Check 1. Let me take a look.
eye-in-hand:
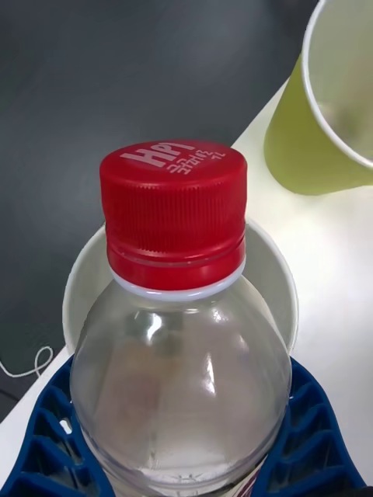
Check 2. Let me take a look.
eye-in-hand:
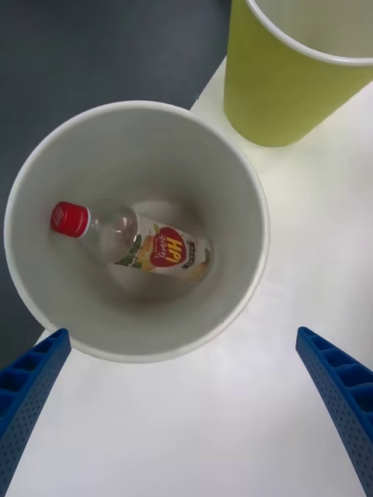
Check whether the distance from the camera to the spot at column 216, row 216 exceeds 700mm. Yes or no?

no

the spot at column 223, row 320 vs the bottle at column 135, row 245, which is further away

the bottle at column 135, row 245

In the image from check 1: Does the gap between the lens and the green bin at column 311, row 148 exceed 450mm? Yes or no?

no

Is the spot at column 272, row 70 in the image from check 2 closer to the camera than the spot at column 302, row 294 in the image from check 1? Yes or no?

yes

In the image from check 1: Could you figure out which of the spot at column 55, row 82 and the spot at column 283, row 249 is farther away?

the spot at column 55, row 82

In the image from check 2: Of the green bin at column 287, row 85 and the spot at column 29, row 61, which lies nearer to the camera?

the green bin at column 287, row 85

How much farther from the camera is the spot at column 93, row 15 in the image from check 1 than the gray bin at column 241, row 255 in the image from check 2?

1007mm

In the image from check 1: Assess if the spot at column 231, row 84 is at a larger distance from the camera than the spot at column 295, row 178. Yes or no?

yes

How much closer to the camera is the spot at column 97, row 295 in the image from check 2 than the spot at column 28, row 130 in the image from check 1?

984mm

